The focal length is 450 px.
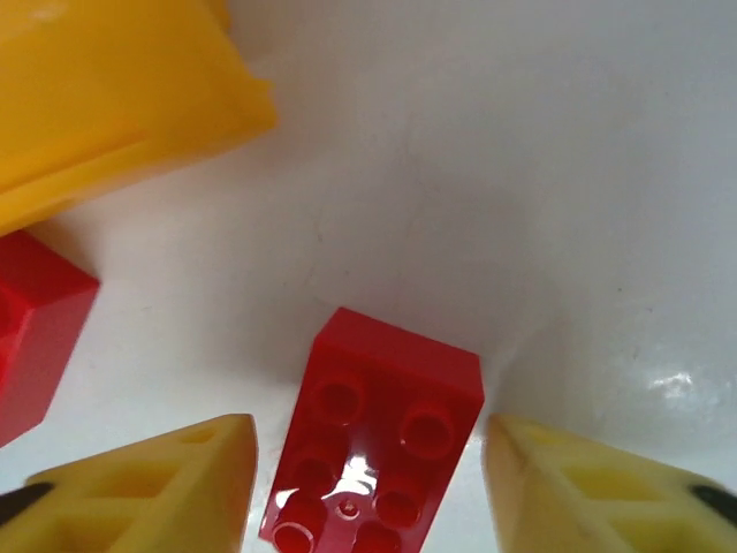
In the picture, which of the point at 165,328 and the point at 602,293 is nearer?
the point at 602,293

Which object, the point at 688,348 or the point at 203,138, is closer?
the point at 203,138

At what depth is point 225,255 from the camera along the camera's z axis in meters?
0.10

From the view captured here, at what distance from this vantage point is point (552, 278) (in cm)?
8.8

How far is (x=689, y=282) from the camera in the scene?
0.275ft

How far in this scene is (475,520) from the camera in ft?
0.34

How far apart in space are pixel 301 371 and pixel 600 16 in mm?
90

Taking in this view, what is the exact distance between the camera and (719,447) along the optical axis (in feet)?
0.29

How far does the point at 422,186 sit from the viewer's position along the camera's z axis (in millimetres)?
89

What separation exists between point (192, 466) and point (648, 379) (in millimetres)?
86

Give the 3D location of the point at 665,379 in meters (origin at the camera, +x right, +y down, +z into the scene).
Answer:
(0.059, 0.020, 0.089)

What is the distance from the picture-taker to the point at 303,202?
94 millimetres

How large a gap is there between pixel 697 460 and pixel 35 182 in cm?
13.0

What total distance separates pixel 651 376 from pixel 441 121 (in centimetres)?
6.5

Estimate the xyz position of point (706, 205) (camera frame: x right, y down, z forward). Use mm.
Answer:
(61, -13, 80)

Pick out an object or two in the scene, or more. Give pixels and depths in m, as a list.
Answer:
- red brick (374,438): 0.083 m

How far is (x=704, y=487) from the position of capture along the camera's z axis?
64 mm
